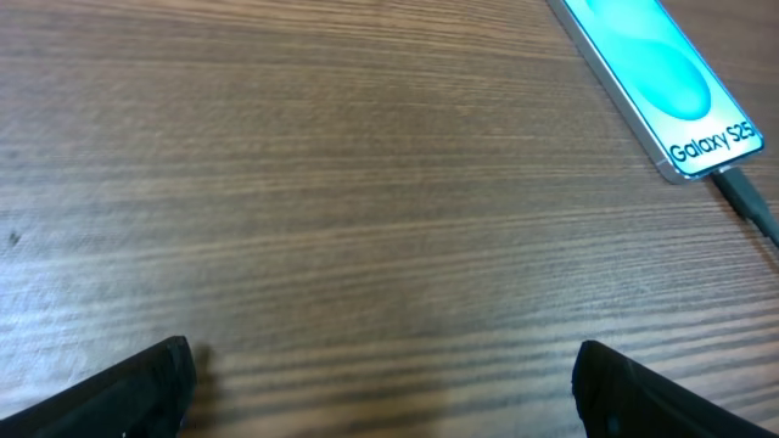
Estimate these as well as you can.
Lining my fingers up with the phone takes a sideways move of fourteen centimetres to the right.
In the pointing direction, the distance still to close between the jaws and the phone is eleven centimetres.
